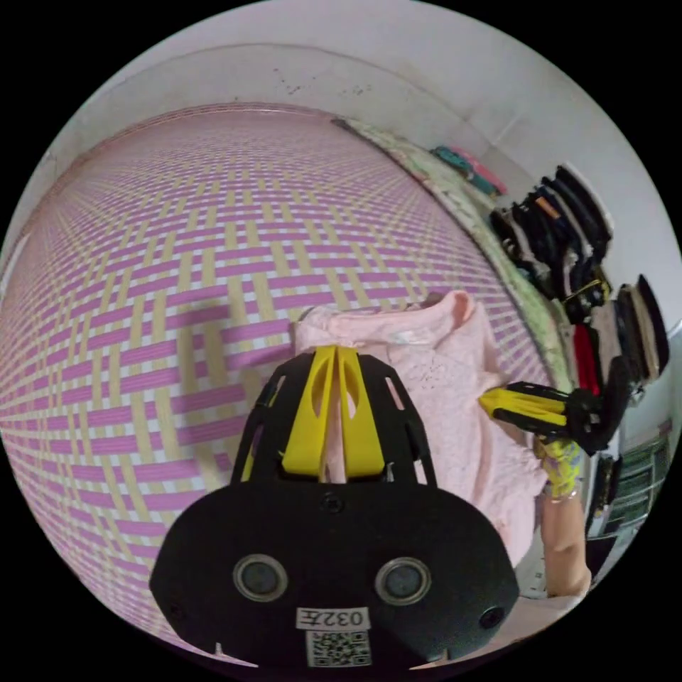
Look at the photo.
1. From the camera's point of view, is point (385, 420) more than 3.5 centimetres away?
yes
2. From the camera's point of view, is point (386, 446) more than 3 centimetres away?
yes
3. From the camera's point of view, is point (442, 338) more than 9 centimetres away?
yes
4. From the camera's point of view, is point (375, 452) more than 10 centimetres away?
no
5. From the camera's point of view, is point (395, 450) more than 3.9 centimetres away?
yes
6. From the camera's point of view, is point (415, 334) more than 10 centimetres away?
yes
